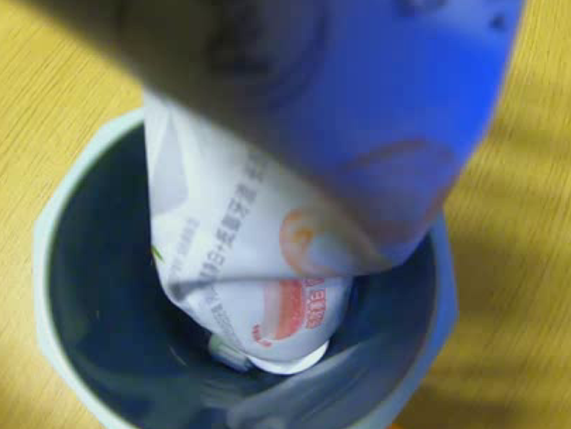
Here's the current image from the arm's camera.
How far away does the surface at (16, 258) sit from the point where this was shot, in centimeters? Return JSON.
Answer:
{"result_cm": 19.9}
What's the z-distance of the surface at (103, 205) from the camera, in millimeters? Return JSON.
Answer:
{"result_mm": 88}
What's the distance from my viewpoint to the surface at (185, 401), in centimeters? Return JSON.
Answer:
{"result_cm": 8.9}
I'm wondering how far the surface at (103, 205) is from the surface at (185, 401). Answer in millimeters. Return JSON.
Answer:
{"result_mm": 51}
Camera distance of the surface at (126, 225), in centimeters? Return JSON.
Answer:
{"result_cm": 9.7}
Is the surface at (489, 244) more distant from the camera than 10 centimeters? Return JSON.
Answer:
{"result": true}
